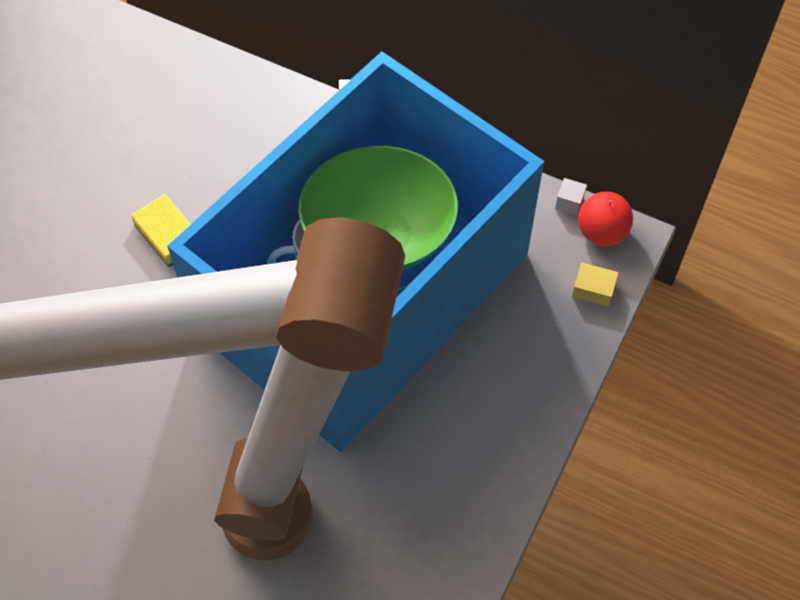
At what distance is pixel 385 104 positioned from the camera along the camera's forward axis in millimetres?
1650

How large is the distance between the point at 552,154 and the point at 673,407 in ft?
1.69

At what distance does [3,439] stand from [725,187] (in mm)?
1551

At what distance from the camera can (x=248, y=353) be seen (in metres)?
1.53

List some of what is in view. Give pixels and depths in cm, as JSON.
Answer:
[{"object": "sponge", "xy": [160, 225], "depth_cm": 168.9}, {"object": "bowl", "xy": [385, 196], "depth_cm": 161.7}]

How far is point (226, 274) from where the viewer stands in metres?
1.00

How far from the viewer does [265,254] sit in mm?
1642

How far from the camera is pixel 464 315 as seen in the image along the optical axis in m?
1.63

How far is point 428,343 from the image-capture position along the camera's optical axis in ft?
5.18

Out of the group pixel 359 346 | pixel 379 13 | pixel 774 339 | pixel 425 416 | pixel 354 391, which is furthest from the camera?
pixel 774 339

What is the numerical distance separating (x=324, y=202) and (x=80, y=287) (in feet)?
1.18

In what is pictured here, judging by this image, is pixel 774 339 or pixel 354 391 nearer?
pixel 354 391

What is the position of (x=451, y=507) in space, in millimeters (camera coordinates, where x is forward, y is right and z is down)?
(1528, 63, 254)

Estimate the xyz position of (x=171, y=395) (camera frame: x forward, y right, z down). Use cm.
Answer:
(159.9, -29.3, 12.2)

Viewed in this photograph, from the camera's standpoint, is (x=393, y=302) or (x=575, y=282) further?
(x=575, y=282)

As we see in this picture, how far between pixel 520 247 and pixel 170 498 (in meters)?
0.55

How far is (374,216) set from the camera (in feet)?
5.26

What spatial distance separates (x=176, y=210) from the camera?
5.581 ft
